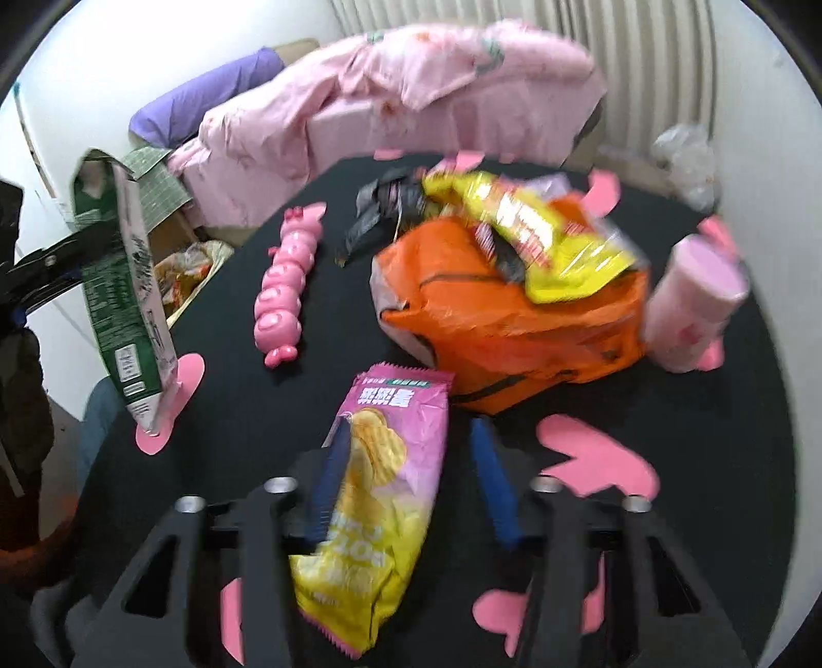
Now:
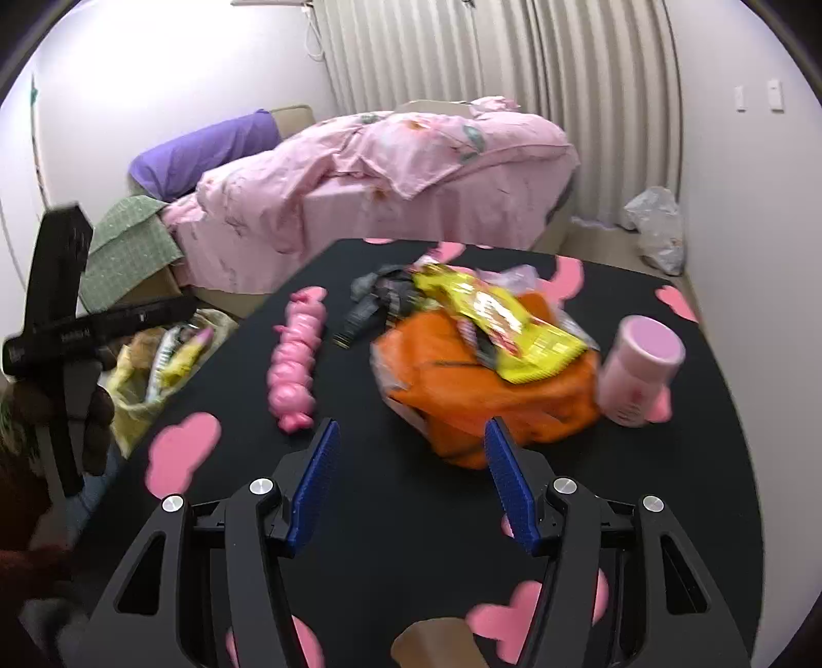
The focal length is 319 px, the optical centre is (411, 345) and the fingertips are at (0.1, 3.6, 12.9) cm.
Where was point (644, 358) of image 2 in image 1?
[702, 291]
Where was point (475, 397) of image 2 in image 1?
[493, 321]
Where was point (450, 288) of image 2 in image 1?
[465, 190]
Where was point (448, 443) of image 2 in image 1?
[457, 379]
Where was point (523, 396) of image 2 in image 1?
[555, 322]
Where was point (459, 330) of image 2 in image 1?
[475, 239]
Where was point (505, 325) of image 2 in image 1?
[533, 234]
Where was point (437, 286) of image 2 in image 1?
[449, 189]
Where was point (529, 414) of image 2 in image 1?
[562, 347]
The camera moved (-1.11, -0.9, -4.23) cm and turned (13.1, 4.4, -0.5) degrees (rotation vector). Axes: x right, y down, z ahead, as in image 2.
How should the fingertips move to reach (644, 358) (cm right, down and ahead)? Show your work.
Match in image 1: (702, 291)
Lens distortion: too large to triangulate
Depth by eye ≈ 16.1 cm
Right of the camera ≈ 14.7 cm
Down from the camera ≈ 0.9 cm
Offset = (right, down, depth) − fingertips = (14.7, 0.9, 16.1) − (0.1, 3.6, 12.9) = (14.6, -2.7, 3.2) cm
Between the fingers? no
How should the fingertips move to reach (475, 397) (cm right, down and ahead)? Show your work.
Match in image 1: (493, 321)
Lens distortion: small
Without the rotation = (493, 321) rotated by (-13.1, -4.4, 0.5) degrees = (468, 395)
Disparity in x = 468 − 475 = -7 px, too small to triangulate
Depth by eye ≈ 16.6 cm
Right of the camera = (x − centre x) × depth ÷ focal length = (475 − 411) × 16.6 ÷ 319 = 3.3 cm
Down from the camera = (y − centre y) × depth ÷ focal length = (397 − 345) × 16.6 ÷ 319 = 2.7 cm
Offset = (right, down, depth) − fingertips = (3.3, 2.7, 16.6) − (0.1, 3.6, 12.9) = (3.2, -0.9, 3.7) cm
Between the fingers? no
